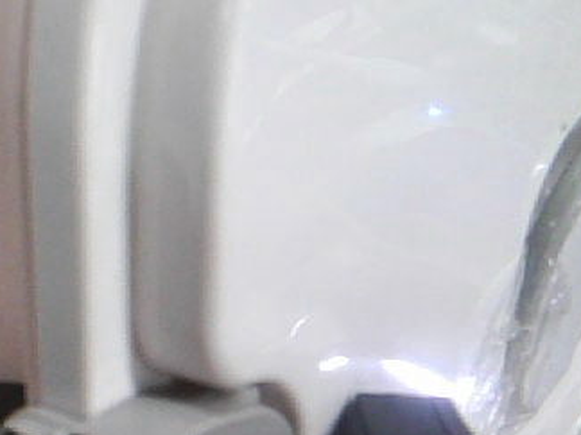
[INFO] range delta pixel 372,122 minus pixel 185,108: 0.9 in
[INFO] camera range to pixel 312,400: 4.1 in
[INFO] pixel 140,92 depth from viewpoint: 3.3 in
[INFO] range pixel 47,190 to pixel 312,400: 1.6 in
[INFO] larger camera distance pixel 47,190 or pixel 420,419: pixel 420,419
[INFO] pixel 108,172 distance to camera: 3.3 in
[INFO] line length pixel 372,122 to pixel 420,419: 1.4 in
